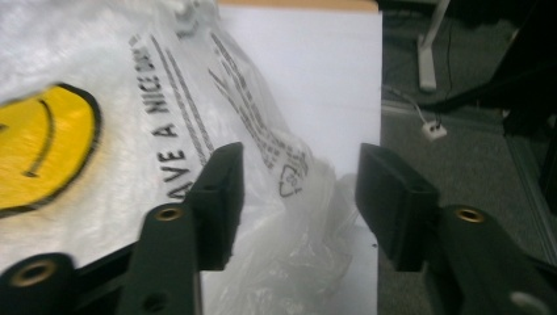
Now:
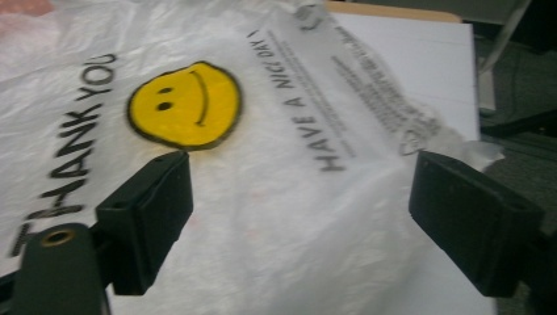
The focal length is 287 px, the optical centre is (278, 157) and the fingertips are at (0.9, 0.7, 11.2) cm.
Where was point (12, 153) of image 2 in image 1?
out of view
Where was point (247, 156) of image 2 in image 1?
[88, 215]
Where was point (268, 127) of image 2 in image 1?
[124, 170]
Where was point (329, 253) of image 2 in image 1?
out of view
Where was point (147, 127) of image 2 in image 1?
out of view
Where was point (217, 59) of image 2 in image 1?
[80, 79]
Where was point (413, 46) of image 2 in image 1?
[317, 45]
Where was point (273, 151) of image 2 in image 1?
[124, 205]
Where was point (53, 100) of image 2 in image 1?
out of view
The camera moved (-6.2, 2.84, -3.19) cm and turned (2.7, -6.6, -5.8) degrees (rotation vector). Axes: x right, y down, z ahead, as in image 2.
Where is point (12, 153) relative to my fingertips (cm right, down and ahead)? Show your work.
Same point in image 1: out of view, so can't triangulate
Depth by eye ≈ 20.5 cm
Right of the camera ≈ -19.2 cm
Down from the camera ≈ -0.3 cm
From the fingertips = (right, down, depth) - fingertips = (-19.2, -0.3, 20.5) - (0.9, 0.7, 11.2) = (-20.1, -1.0, 9.3) cm
Would closing now pinch that exact spot? no
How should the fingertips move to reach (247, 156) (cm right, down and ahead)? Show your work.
Same point in image 1: (88, 215)
Lens distortion: small
Without the rotation = (88, 215) rotated by (-2.7, 6.6, 5.8) degrees = (126, 208)
Parallax in x = 126 - 247 = -121 px
Pixels from centre = 126 - 278 = -152 px
Depth = (focal length * move right - pixels from centre * move ahead) / parallax = (287 * (-6.2) - (-152) * (-3.19)) / (-121) = (-1779.4 - 484.88) / (-121) = -2264.28 / (-121) = 18.7 cm
Right of the camera = (x - centre x) * depth / focal length = (247 - 278) * 18.7 / 287 = -2.0 cm
Down from the camera = (y - centre y) * depth / focal length = (156 - 157) * 18.7 / 287 = -0.1 cm
From the fingertips = (right, down, depth) - fingertips = (-2.0, -0.1, 18.7) - (0.9, 0.7, 11.2) = (-2.9, -0.8, 7.5) cm
Would closing now pinch that exact spot? no
